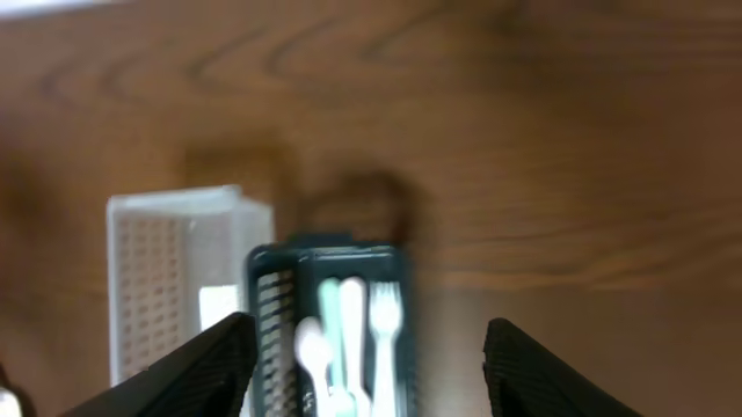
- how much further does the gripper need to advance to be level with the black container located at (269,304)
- Counting only the direction the gripper points, the black container located at (269,304) is ahead of the jaw tips by 19.2 centimetres.
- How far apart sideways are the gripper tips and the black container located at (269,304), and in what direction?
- The left/right displacement of the black container located at (269,304) relative to the tool tip is 8.7 centimetres left.
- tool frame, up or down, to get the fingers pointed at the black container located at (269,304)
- In the gripper frame, the vertical direction toward the black container located at (269,304) is down.
